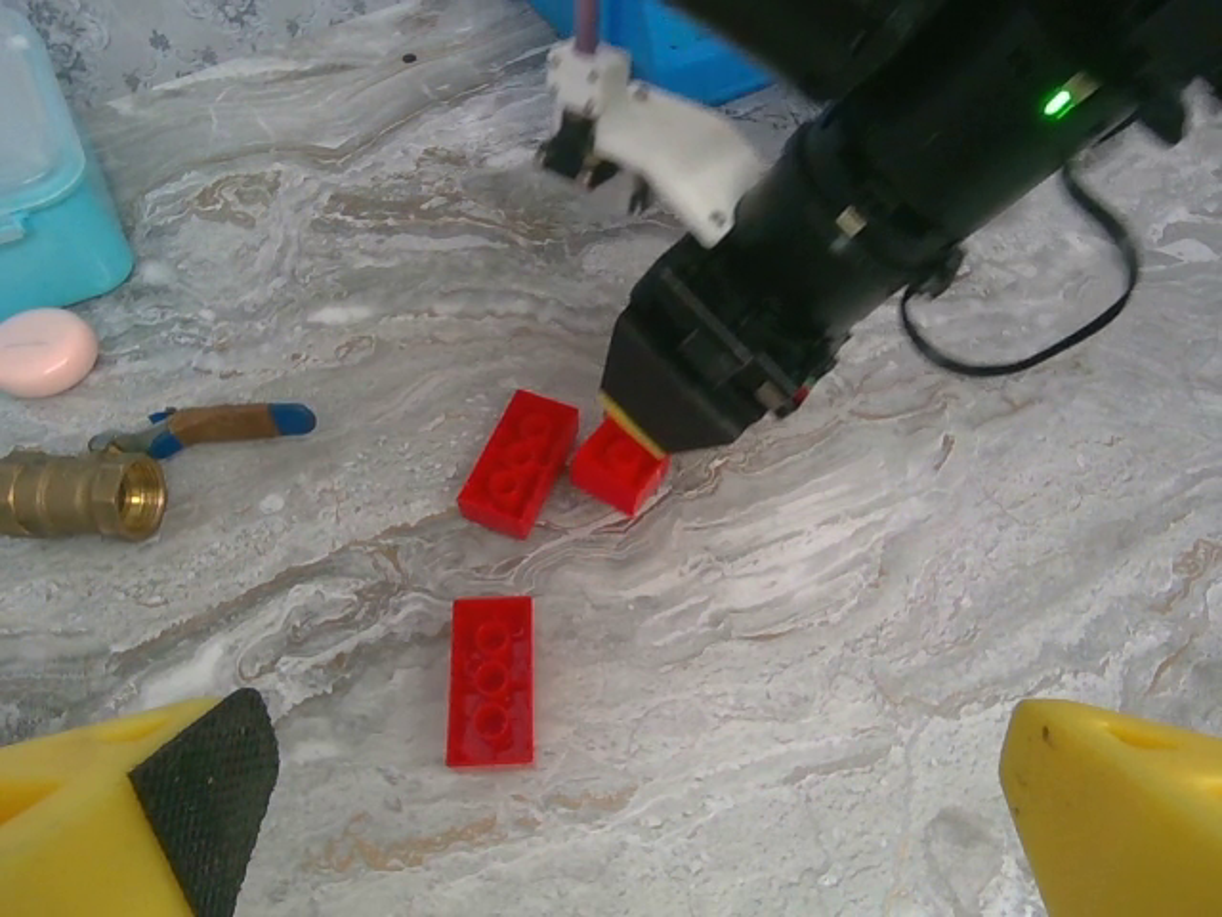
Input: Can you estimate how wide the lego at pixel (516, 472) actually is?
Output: My estimate is 3.5 cm.
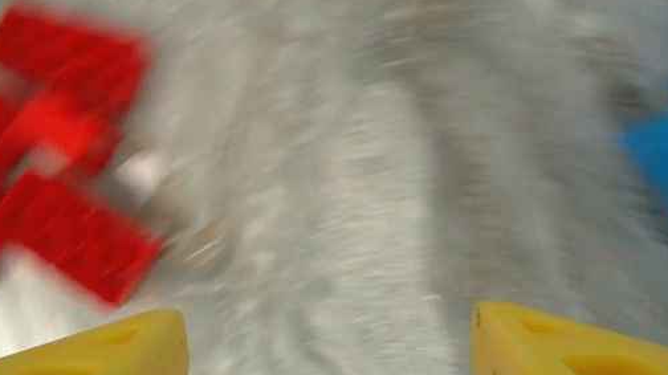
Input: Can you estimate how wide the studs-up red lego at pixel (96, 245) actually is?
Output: My estimate is 3.1 cm.
